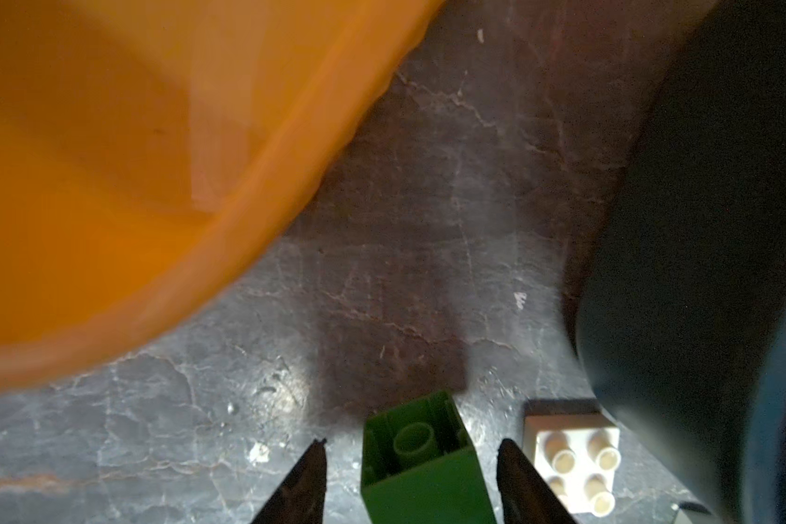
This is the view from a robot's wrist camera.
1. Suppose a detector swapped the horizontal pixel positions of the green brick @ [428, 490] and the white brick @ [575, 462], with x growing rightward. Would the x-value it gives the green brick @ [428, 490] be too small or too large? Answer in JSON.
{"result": "too large"}
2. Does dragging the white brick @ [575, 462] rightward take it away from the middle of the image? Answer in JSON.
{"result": "yes"}
